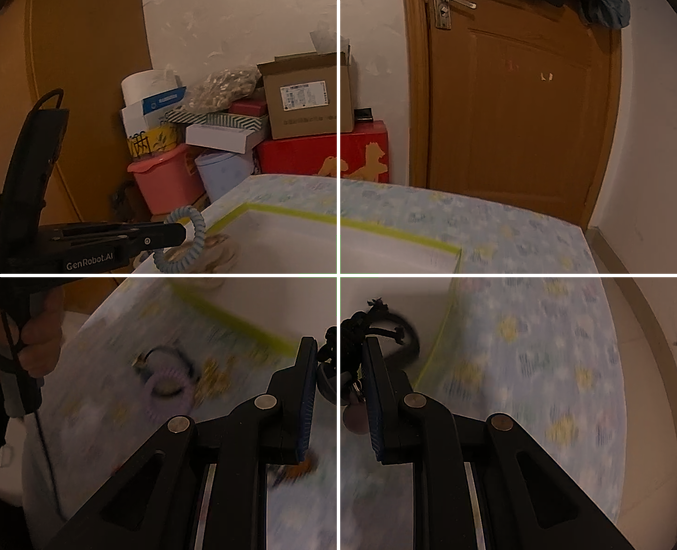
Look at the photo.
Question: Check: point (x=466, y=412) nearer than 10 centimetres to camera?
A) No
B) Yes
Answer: A) No

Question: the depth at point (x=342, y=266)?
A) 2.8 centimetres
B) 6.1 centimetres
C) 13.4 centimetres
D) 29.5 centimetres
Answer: D) 29.5 centimetres

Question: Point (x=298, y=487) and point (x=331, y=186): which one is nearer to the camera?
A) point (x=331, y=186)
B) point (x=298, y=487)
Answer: B) point (x=298, y=487)

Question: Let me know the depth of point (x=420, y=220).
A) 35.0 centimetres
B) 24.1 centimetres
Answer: A) 35.0 centimetres

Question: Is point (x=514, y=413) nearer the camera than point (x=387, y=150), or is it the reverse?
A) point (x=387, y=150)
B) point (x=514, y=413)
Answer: B) point (x=514, y=413)

